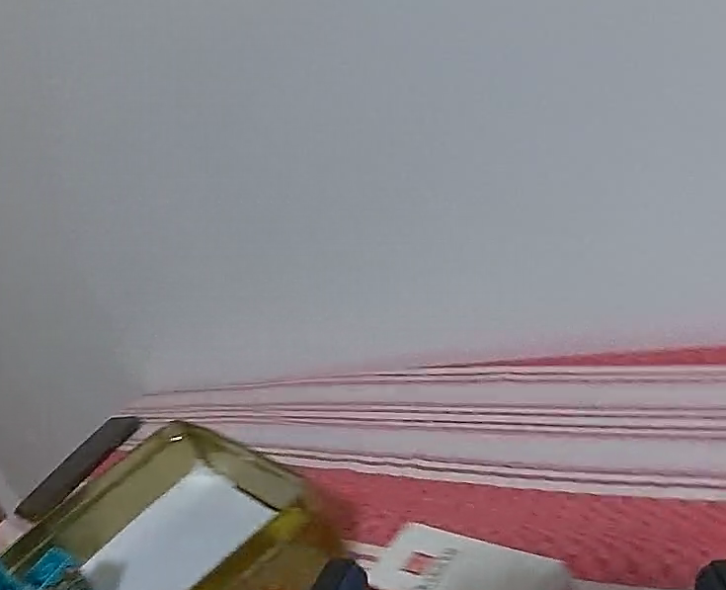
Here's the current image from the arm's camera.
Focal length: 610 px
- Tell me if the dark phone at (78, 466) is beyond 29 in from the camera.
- no
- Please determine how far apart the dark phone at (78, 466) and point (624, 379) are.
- 20.1 in
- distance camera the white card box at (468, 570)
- 8.0 in
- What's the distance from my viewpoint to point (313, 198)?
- 18.0 in
